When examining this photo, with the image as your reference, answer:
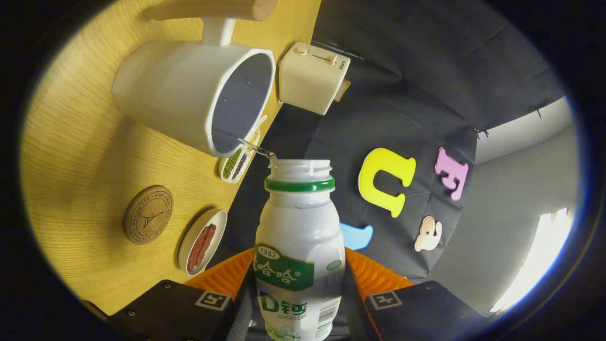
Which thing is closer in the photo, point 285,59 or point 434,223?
point 285,59

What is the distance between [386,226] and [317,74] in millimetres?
705

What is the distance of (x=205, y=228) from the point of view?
32.2 cm

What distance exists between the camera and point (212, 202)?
1.218 feet

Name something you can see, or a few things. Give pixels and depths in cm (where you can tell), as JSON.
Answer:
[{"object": "wooden table", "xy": [86, 148]}, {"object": "small cream toaster", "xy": [312, 77], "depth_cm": 40.7}, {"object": "grey room wall", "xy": [525, 189]}]

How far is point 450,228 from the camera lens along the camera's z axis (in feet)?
2.49

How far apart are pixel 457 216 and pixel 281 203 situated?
3.665ft

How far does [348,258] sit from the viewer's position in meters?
0.12

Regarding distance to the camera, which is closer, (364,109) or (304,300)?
(304,300)

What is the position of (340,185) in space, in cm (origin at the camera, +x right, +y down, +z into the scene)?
(14.4, 6.7, 73.0)

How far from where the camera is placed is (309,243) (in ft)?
0.30

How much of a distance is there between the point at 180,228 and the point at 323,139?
2.003ft

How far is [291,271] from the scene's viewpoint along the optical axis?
88 millimetres

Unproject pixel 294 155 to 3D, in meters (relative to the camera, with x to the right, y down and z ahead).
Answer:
(-0.032, -0.066, 0.724)

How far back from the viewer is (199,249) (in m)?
0.31

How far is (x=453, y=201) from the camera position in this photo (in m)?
0.77

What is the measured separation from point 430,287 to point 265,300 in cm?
10.0

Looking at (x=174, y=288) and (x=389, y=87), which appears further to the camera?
(x=389, y=87)
